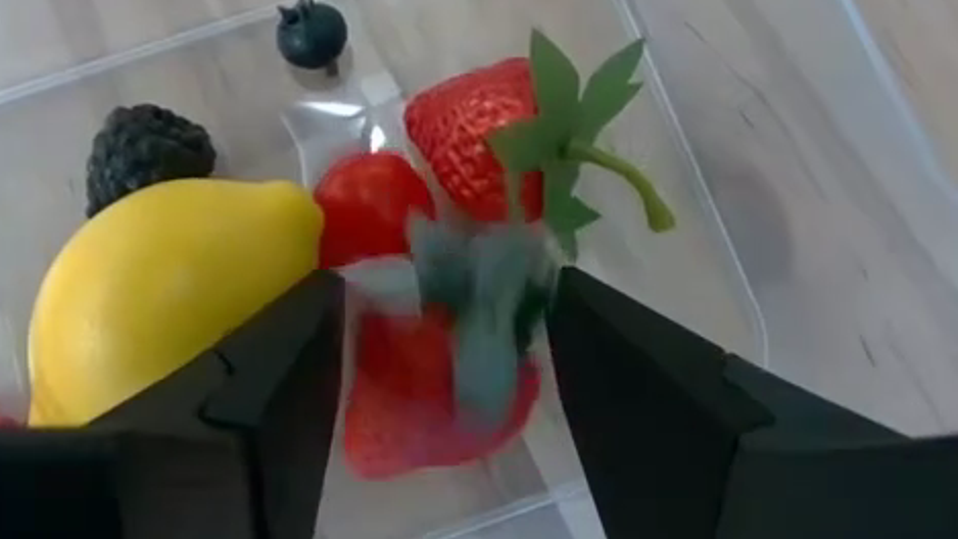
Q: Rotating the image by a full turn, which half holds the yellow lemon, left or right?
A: Left.
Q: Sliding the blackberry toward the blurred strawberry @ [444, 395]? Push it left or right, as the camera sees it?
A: Right.
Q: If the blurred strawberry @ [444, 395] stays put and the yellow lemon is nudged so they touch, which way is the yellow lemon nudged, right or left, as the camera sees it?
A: Right.
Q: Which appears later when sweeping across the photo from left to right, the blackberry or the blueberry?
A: The blueberry.
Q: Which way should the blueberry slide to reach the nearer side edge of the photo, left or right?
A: Left.
